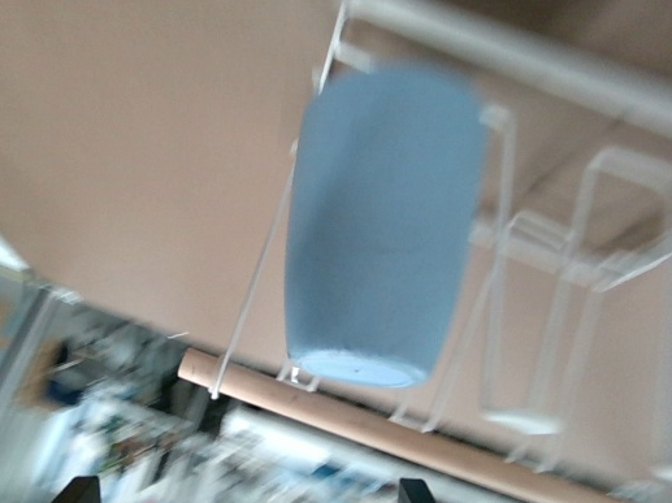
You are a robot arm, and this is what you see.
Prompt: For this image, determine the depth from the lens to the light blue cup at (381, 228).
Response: Estimated at 0.165 m.

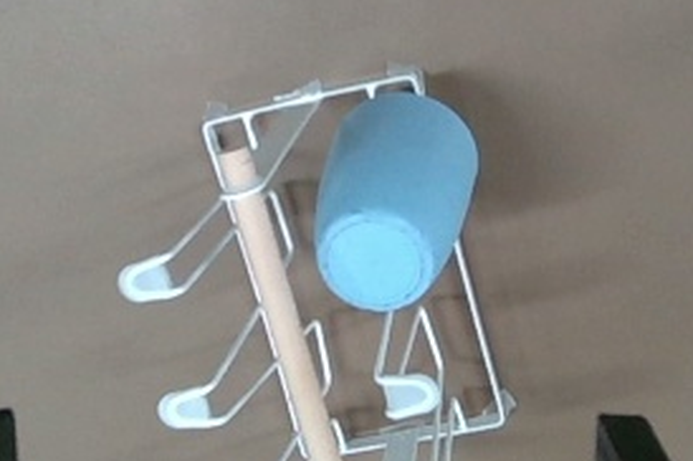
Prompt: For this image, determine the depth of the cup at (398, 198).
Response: Estimated at 0.437 m.

